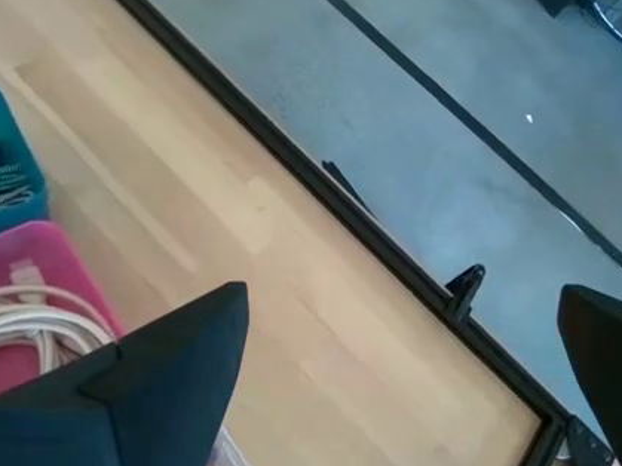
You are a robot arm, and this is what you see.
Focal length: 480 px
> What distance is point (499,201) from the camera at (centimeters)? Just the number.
174.3
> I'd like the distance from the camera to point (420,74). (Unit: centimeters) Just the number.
192.7
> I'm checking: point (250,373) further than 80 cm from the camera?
No.
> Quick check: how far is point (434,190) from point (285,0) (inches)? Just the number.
38.1
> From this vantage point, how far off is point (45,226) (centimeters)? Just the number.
40.3
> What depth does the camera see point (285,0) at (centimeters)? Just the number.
190.8
